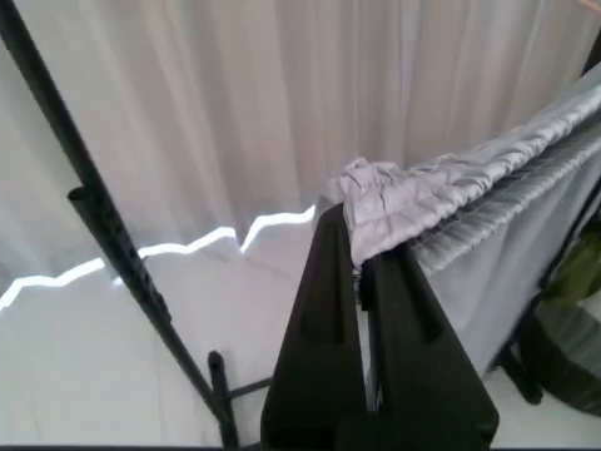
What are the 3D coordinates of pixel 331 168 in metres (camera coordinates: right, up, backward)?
(0.107, 0.196, -1.385)

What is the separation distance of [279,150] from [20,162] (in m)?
0.692

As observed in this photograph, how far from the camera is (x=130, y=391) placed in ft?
3.521

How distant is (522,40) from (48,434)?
5.677 feet

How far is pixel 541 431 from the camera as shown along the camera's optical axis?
913mm

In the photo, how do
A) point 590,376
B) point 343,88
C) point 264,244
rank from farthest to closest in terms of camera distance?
point 264,244, point 343,88, point 590,376

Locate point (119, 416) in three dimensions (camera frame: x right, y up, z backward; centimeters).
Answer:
(-45.2, -47.9, -102.8)

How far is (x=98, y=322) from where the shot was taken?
1.236 metres

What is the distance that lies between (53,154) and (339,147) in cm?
80.9

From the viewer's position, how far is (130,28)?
0.938 metres

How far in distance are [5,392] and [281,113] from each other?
3.499 ft

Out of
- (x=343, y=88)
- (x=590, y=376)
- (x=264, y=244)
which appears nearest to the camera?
(x=590, y=376)

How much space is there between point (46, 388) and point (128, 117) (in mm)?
753

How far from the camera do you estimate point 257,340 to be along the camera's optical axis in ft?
3.776

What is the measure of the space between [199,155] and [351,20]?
563 mm

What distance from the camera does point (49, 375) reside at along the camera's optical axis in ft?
3.686

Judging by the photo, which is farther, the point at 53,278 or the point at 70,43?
the point at 53,278

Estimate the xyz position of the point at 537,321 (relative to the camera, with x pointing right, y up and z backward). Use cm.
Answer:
(55.4, -22.3, -91.5)

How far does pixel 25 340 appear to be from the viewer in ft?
3.974

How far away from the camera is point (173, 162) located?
119.6 centimetres

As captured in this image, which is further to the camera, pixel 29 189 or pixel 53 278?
pixel 53 278

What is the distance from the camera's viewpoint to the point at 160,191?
4.086 ft
